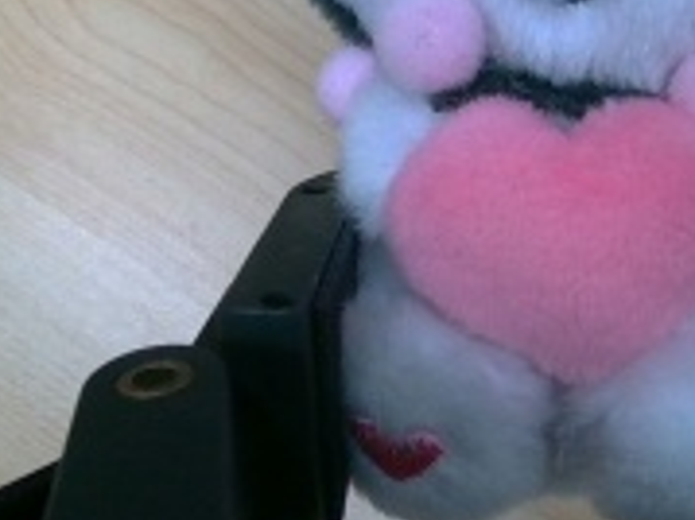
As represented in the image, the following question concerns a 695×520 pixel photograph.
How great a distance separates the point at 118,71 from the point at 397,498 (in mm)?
155

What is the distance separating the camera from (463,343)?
7.6 centimetres

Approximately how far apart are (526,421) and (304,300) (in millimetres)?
23

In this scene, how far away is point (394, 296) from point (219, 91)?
0.441ft

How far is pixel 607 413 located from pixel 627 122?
26 millimetres

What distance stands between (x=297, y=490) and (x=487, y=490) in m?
0.018

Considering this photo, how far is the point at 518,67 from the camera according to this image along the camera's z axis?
73 millimetres

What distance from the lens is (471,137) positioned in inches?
2.81

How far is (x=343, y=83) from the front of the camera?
0.091m

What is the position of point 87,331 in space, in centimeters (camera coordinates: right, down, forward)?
(-6.0, 1.6, 21.2)

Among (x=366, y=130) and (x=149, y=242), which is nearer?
(x=366, y=130)

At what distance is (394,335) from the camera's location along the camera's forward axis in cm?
8.0

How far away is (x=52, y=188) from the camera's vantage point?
0.215 m

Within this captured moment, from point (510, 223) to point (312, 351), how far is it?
0.072 feet

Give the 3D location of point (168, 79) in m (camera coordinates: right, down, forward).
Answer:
(-0.042, -0.043, 0.208)

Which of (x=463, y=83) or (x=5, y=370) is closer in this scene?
(x=463, y=83)

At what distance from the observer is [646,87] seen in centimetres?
7.1

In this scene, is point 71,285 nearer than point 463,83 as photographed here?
No

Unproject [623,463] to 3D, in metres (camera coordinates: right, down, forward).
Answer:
(0.024, 0.018, 0.072)

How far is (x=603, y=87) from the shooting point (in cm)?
7.1

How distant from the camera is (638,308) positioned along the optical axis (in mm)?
68
